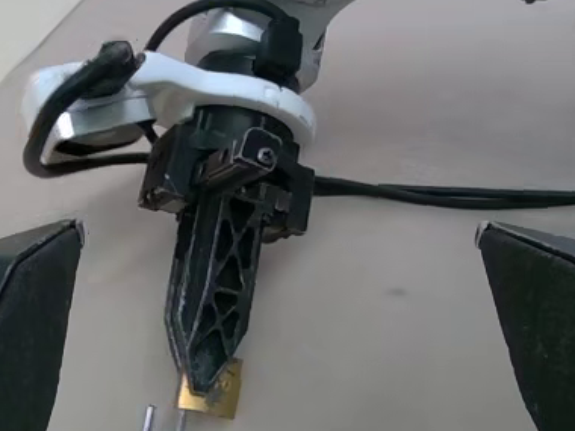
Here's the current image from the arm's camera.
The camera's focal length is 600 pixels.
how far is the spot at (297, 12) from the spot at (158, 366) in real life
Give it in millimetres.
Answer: 165 millimetres
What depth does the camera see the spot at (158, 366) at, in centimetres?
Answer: 24.8 centimetres
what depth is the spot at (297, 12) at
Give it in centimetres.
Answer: 26.5 centimetres
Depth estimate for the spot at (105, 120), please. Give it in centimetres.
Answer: 22.0 centimetres
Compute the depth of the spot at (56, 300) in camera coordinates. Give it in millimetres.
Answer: 89 millimetres
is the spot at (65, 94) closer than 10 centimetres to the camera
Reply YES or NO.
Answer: NO
